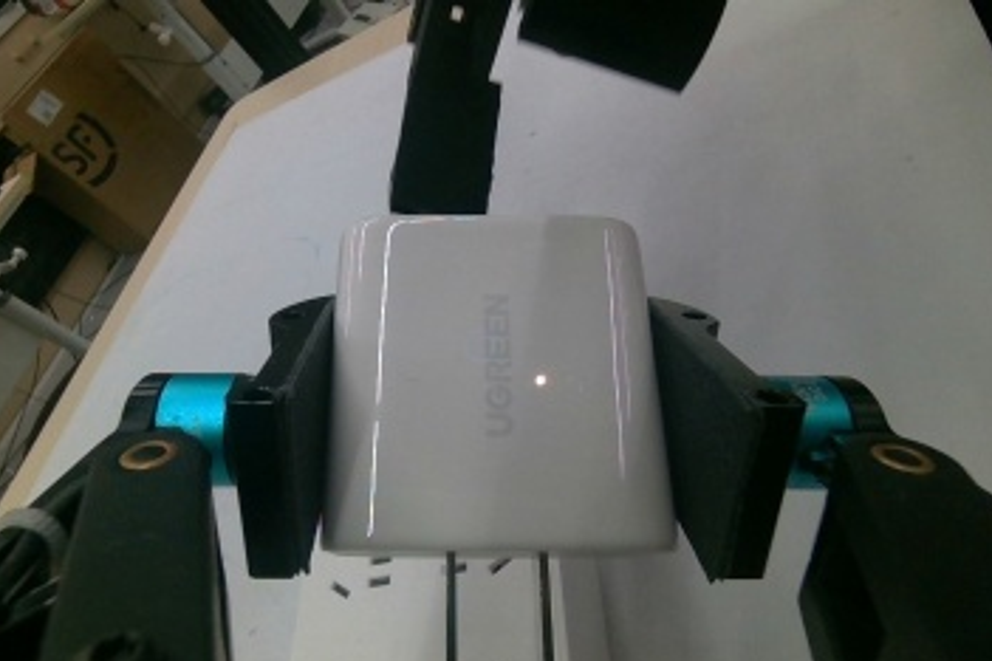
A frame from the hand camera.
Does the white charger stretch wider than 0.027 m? Yes.
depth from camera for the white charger It's about 0.080 m away.
